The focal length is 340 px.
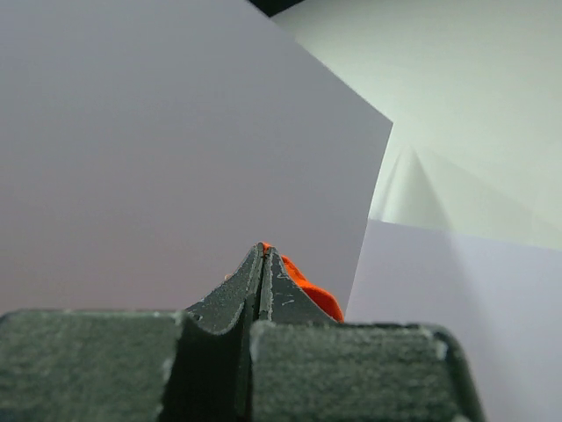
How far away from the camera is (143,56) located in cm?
62.1

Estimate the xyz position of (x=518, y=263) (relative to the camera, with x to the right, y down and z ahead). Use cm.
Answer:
(51.5, 10.8, 73.3)

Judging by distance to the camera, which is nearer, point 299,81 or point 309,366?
point 309,366

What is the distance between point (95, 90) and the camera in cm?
57.9

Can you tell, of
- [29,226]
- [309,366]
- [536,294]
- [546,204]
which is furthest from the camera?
[546,204]

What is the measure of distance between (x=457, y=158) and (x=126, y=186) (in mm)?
834

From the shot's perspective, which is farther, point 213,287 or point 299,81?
point 299,81

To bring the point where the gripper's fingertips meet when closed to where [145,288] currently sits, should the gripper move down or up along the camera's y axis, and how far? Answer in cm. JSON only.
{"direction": "down", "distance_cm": 13.0}

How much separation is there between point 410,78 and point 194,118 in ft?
2.632

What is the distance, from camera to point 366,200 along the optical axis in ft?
3.460

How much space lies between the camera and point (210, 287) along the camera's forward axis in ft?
2.501

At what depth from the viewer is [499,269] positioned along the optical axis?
0.760 m

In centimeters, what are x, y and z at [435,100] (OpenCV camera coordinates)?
(47.8, -34.6, 104.9)

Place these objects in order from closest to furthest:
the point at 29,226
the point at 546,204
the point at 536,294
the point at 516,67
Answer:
the point at 29,226
the point at 536,294
the point at 546,204
the point at 516,67

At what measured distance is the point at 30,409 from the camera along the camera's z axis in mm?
29

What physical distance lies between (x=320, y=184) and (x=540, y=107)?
55.8cm

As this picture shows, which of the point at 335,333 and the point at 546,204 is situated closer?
the point at 335,333

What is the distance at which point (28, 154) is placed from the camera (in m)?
0.532

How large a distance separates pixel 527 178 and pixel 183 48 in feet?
2.660

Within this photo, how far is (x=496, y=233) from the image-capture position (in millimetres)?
798

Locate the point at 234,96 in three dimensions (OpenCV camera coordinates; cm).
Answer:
(-9.9, -25.3, 74.4)

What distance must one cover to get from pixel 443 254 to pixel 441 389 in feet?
3.077

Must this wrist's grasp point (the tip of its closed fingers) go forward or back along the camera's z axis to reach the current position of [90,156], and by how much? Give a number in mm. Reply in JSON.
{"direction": "forward", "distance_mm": 438}

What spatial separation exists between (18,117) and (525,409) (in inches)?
40.44

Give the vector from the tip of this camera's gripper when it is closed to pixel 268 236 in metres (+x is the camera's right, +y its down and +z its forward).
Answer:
(-0.022, 0.038, 0.696)

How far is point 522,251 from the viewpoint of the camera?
0.737 m

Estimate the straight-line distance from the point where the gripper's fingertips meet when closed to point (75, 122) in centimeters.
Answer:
56.1
